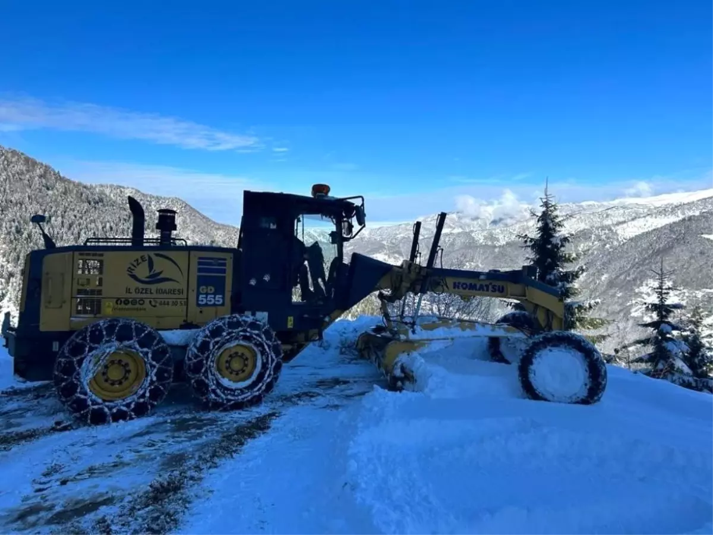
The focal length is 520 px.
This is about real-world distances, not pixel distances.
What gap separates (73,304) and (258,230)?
263 centimetres

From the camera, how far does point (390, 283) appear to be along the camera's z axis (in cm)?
839

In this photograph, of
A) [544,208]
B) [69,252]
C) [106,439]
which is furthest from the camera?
[544,208]

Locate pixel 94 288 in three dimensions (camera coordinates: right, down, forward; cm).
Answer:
(-351, 27, 697)

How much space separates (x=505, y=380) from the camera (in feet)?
23.6

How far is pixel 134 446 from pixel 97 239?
3248mm

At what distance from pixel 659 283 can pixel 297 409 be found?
1886cm

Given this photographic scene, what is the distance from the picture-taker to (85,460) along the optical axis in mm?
5051

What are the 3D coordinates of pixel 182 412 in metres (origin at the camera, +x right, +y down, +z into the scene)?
(-2.21, 1.84, 6.59)

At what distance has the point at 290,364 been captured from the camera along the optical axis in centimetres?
982

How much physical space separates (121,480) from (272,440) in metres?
1.46

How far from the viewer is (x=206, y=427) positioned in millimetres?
6004

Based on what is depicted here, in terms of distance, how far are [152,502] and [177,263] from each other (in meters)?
3.73

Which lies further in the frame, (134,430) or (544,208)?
(544,208)

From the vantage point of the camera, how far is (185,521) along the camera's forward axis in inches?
148

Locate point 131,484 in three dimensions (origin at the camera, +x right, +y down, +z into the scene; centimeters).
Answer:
(-195, 187, 450)

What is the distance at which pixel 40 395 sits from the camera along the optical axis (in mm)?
7590

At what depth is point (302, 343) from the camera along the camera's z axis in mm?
8320

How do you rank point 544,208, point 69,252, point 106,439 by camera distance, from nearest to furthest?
point 106,439 → point 69,252 → point 544,208

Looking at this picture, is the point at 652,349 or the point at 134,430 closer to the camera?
the point at 134,430

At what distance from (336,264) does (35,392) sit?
16.1 ft

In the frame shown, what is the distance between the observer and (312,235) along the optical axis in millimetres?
8117
